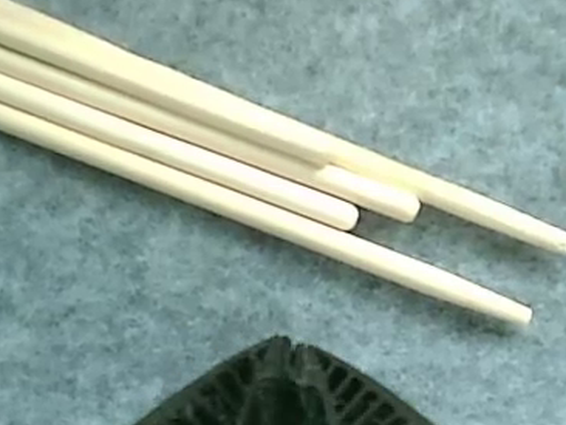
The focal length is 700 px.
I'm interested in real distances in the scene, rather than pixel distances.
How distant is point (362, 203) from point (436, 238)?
18 mm

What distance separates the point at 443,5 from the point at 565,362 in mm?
80

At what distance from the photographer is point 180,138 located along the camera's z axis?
0.145 metres

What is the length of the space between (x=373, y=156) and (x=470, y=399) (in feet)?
0.172

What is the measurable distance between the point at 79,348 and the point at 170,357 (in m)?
0.018

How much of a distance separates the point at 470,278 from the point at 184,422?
0.068m

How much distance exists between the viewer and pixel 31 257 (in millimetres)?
147

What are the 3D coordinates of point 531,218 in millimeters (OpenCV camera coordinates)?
(50, 1, 137)

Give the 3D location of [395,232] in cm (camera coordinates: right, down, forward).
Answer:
(2.3, 0.4, 14.3)

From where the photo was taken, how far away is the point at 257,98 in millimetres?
150

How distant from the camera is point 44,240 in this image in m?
0.147

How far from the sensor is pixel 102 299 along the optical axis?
14.4cm

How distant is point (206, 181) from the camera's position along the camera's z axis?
143 mm

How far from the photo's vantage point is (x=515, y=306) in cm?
13.5

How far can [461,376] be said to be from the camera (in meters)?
0.137

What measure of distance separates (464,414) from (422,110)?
0.063 m

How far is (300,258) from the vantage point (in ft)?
0.470

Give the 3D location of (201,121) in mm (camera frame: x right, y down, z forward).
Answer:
(-16, -18, 143)
